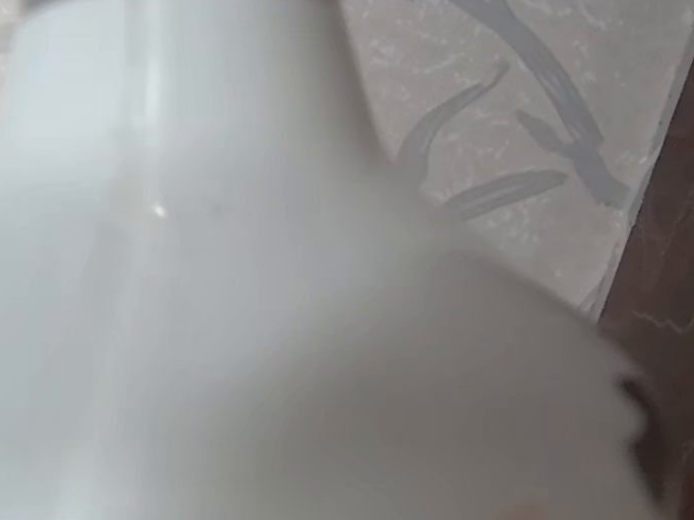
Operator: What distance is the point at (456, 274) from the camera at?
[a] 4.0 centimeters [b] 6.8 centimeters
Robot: b
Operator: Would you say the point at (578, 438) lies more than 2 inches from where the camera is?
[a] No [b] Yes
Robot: b
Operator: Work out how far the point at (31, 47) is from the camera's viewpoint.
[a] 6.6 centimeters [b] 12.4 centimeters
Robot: a
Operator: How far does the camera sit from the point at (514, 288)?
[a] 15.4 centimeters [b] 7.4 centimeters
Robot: b
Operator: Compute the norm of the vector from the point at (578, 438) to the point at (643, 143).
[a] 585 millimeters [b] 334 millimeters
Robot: a
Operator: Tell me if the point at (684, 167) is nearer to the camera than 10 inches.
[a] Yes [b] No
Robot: b
